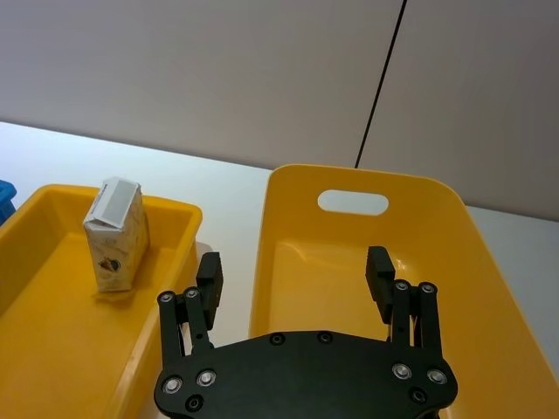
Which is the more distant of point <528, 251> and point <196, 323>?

point <528, 251>

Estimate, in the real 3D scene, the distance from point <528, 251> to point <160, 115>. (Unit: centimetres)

approx. 58.6 centimetres

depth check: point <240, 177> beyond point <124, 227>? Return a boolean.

true

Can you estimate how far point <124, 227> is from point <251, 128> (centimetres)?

approx. 27.4 centimetres

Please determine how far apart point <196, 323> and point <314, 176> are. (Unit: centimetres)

approx. 26.0 centimetres

